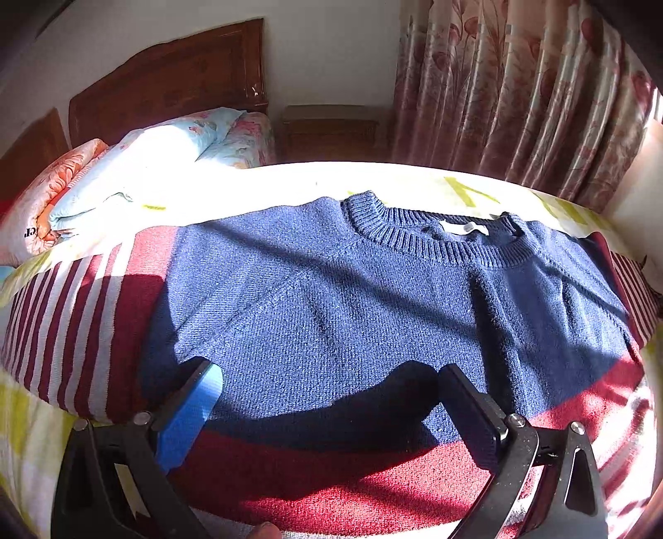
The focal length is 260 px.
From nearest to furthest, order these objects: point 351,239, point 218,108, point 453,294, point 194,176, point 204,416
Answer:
point 204,416 → point 453,294 → point 351,239 → point 194,176 → point 218,108

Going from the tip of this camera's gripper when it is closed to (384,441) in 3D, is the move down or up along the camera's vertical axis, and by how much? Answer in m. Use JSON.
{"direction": "down", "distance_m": 0.031}

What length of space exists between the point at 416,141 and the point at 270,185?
1100 millimetres

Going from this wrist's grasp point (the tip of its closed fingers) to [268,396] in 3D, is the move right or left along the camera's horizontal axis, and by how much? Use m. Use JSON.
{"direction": "left", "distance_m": 0.027}

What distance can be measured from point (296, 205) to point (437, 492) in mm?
200

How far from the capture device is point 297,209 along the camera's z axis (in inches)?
7.07

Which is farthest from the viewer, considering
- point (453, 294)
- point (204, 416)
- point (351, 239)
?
point (351, 239)

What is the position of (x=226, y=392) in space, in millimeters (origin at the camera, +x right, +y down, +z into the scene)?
(-48, 47, 105)

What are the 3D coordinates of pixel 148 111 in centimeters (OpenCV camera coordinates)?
(-100.3, -97.9, 87.2)

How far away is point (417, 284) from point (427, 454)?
0.092m

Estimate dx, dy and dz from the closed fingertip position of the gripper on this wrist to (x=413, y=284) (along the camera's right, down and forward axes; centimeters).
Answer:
(4.8, -3.8, 1.1)

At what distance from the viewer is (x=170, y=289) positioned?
0.450 ft

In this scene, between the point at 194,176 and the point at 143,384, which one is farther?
the point at 194,176

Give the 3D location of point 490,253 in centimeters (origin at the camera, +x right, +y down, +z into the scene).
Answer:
(11.4, -2.6, 15.5)

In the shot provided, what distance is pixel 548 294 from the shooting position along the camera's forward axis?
0.424 ft

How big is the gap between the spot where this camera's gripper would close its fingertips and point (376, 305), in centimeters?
3.6

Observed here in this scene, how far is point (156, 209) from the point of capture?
0.625 ft

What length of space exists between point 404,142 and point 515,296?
49.11 inches

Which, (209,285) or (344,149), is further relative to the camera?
(344,149)

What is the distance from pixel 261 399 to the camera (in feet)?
0.341

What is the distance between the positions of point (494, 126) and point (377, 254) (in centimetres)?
70.2

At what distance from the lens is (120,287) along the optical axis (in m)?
0.135

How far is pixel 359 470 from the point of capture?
3.43 inches

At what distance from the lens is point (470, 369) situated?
11.2 centimetres

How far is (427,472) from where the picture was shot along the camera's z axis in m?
0.084

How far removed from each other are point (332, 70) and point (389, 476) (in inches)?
60.55

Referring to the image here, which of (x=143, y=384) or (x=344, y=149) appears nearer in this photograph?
(x=143, y=384)
